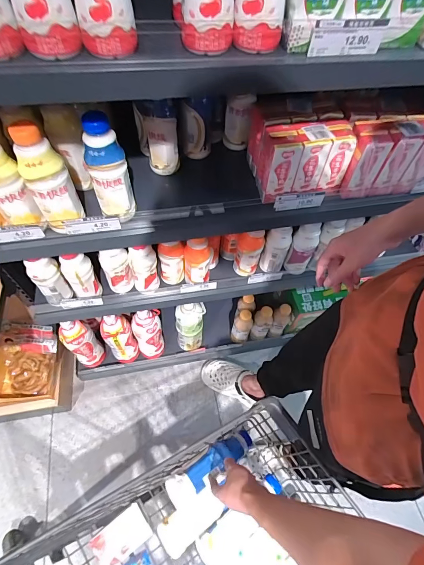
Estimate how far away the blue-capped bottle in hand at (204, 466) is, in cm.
65.9
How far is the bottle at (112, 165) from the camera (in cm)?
54.6
